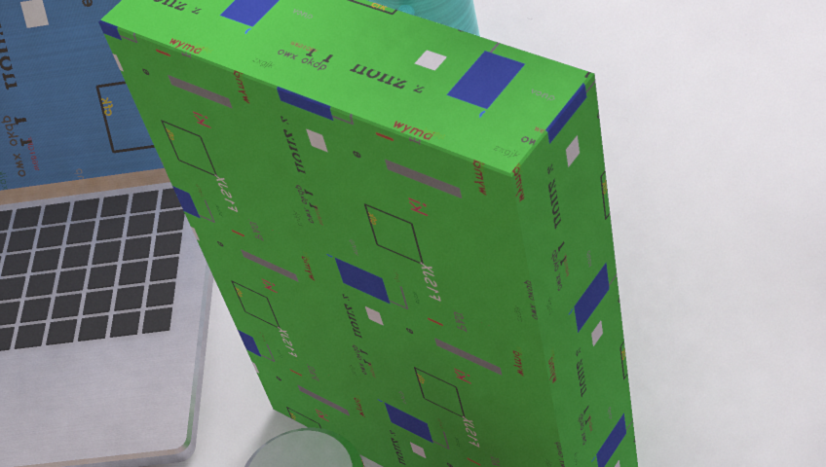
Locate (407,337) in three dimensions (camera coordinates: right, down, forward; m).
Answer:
(-0.002, 0.044, 0.591)

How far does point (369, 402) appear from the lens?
66.8 cm

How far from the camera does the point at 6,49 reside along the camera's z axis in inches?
33.29

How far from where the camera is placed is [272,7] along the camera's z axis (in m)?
0.537

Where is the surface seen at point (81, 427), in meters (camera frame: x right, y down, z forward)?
(-0.179, 0.105, 0.756)

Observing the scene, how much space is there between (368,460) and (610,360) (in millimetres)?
181

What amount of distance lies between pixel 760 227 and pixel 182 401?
331mm

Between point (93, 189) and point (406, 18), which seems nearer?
point (406, 18)

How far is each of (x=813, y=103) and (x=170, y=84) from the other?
435mm

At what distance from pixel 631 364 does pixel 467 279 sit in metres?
0.235

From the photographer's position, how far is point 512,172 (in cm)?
45.8

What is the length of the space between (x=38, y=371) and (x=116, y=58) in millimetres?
281

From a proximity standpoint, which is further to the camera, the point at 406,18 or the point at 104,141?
the point at 104,141

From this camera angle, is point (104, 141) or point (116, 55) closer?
point (116, 55)

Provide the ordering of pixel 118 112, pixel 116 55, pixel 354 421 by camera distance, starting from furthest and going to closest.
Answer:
pixel 118 112 → pixel 354 421 → pixel 116 55

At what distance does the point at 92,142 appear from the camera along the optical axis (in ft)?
2.831

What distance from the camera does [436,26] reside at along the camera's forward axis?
51.3 centimetres

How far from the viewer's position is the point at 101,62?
0.844 m

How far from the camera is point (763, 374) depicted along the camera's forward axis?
716mm

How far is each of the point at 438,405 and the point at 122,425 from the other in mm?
213

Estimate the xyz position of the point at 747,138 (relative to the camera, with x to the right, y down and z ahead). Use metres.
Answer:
(0.196, -0.056, 0.823)

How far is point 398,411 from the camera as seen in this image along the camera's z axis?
65.4 centimetres

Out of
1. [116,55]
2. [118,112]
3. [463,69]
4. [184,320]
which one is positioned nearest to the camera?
[463,69]
